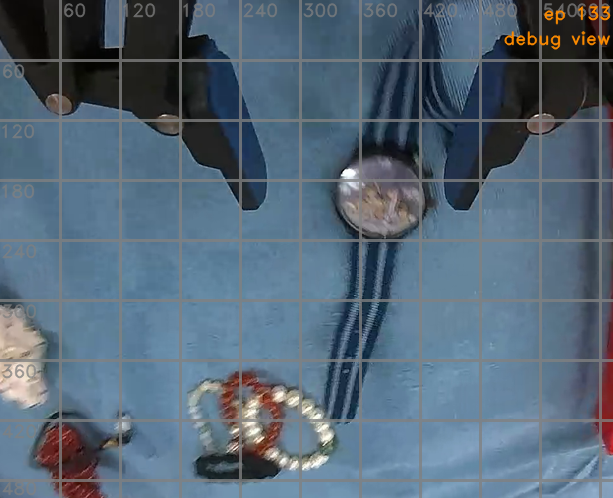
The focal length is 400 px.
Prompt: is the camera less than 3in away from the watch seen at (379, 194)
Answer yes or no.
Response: No

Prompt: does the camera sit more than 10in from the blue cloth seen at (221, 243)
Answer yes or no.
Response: No

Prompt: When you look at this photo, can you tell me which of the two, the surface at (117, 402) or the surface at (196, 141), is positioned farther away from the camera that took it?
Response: I'd go with the surface at (117, 402).

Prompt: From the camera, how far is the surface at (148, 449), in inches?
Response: It's 10.2in away.

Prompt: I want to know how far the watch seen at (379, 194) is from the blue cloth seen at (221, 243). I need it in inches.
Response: Close to 3.0in.

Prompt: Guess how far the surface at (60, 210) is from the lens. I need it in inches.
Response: Looks like 7.4in.

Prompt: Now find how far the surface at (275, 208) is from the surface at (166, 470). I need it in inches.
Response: About 9.4in.

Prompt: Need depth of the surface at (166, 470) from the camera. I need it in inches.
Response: Looks like 10.6in.

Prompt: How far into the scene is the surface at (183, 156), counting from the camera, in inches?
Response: Approximately 6.6in.

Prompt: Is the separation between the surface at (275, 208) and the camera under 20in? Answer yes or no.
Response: Yes

